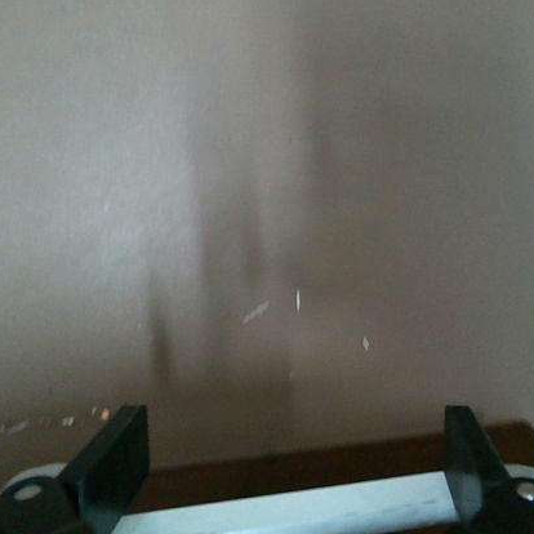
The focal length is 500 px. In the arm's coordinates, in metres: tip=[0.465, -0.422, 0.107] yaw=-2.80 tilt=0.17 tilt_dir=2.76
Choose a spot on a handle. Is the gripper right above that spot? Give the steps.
Handle: at (297, 511)
Going straight down, the gripper lands at: (281, 302)
Offset right in the picture ≈ 0.000 m
Offset up in the picture ≈ -0.021 m
Picture right, in the arm's axes = (cos(yaw), sin(yaw)) = (cos(-2.80), sin(-2.80)) = (-0.942, -0.335)
Picture up, in the arm's axes = (-sin(yaw), cos(yaw)) = (0.335, -0.942)
Move = offset right × picture right + offset up × picture up = 0.000 × (-0.942, -0.335) + (-0.021) × (0.335, -0.942) = (-0.007, 0.020) m
Target = tip + move = (0.465, -0.422) + (-0.007, 0.020) = (0.458, -0.402) m
Distance to move = √((-0.007)² + 0.020²) = 0.021 m
Lined up (within 0.02 m)? 0.021 ≥ 0.02, so no
